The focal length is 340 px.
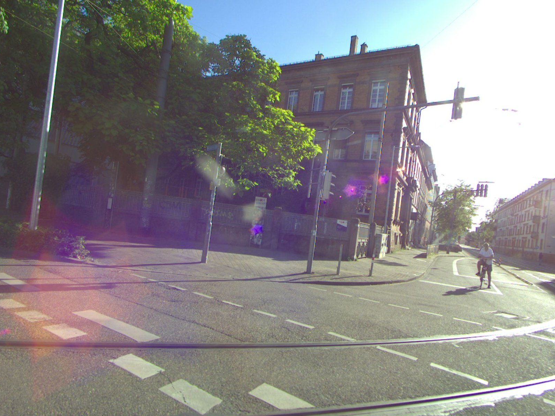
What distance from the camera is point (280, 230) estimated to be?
51.2 ft

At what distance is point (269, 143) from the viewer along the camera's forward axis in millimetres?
13431

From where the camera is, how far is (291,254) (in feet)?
50.2

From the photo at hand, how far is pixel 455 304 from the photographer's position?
8.75 meters

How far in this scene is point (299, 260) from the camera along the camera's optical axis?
13.5 meters

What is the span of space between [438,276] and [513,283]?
13.0ft

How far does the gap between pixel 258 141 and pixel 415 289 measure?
307 inches

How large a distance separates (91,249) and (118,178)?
7.40 meters

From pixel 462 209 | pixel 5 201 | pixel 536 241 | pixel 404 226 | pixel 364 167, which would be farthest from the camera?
pixel 536 241

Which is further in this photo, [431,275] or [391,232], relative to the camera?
[391,232]

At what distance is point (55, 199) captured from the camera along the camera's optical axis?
16.7 meters

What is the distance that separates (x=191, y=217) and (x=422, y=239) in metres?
57.7

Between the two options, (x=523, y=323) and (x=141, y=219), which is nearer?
(x=523, y=323)

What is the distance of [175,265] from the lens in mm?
9615

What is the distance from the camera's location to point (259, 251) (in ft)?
47.3

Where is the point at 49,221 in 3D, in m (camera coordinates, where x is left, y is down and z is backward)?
(10.58, 0.59, -16.41)

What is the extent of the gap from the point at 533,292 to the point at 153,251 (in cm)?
1485

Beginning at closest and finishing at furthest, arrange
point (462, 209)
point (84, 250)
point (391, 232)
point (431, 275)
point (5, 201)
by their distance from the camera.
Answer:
point (84, 250)
point (431, 275)
point (5, 201)
point (391, 232)
point (462, 209)

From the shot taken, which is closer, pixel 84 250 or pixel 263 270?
pixel 84 250

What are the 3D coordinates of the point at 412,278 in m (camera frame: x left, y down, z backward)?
(-5.41, 2.71, -13.35)

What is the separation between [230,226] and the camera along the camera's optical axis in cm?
1533

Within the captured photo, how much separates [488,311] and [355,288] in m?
3.40

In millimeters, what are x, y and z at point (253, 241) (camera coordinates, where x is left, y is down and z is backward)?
(1052, 1417, -15045)
